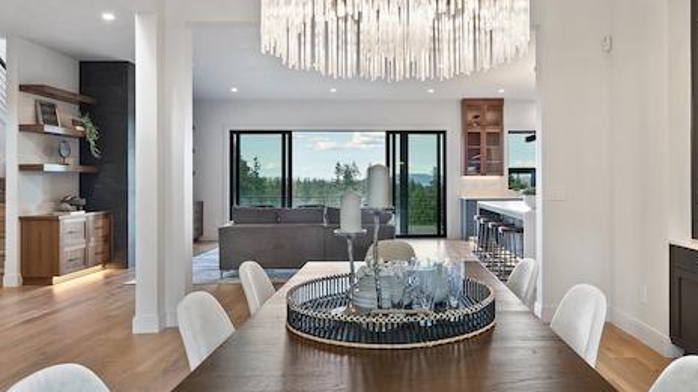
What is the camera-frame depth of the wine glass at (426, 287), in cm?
188.7
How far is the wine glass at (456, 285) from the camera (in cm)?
202.3
